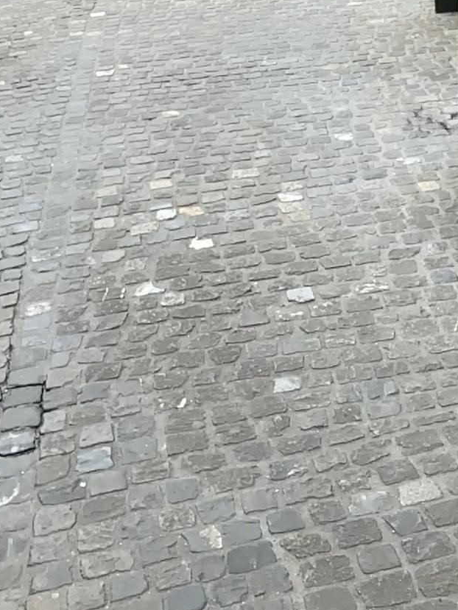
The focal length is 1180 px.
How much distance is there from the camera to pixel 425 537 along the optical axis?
2.45m

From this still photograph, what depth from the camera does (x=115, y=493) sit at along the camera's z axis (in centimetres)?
278

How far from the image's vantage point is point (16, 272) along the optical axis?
4.01 meters

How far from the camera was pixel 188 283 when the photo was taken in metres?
3.76

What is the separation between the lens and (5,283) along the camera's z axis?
394 centimetres

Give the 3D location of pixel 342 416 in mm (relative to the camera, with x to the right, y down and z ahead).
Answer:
(282, 275, 2932)

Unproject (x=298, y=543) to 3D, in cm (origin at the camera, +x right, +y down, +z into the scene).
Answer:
(15, 50, 251)

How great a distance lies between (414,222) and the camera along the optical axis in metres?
3.94

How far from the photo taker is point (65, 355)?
3438 millimetres

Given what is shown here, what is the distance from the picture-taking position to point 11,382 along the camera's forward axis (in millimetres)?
3331

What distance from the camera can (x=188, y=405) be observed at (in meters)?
3.10
